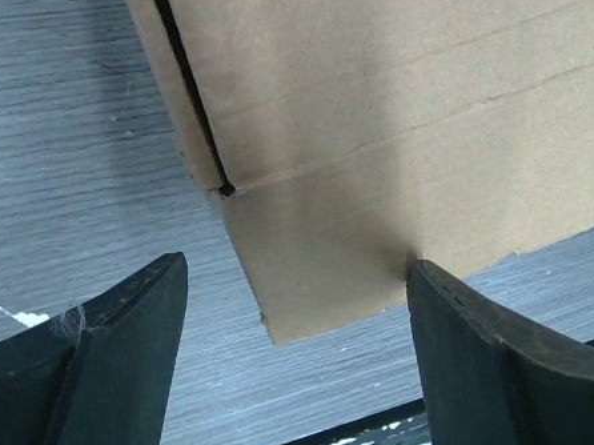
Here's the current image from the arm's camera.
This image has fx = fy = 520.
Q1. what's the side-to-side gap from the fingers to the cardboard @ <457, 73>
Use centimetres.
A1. Approximately 4.0 centimetres to the right.

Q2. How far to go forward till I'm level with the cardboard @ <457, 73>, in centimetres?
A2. 2.1 centimetres along the approach axis.

